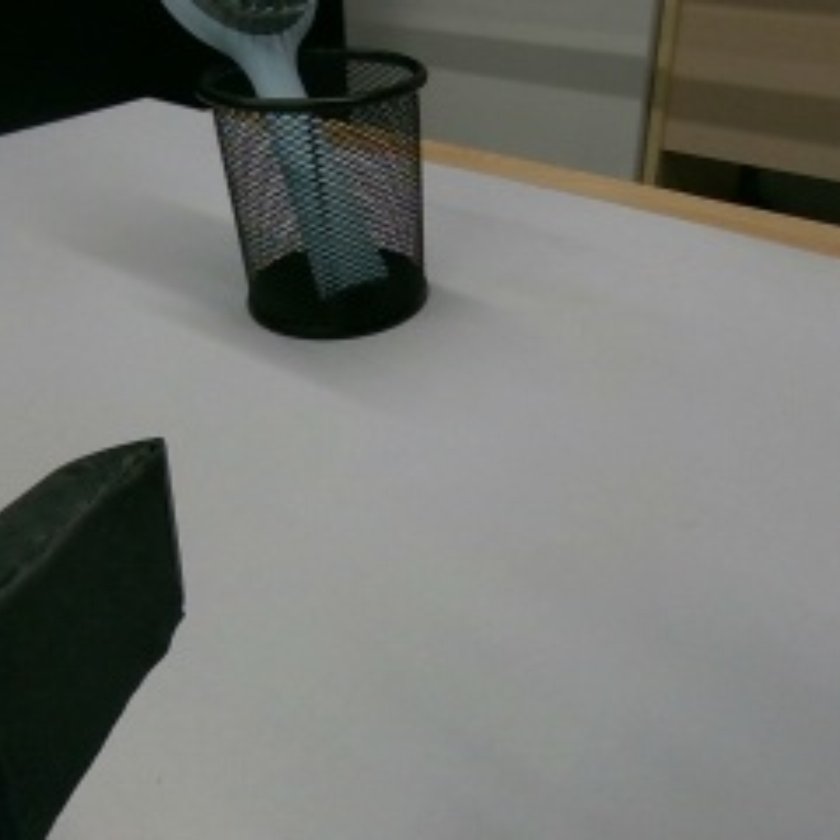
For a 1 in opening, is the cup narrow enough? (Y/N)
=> N
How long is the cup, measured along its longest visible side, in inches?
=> around 5 in
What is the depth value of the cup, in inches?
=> around 11 in
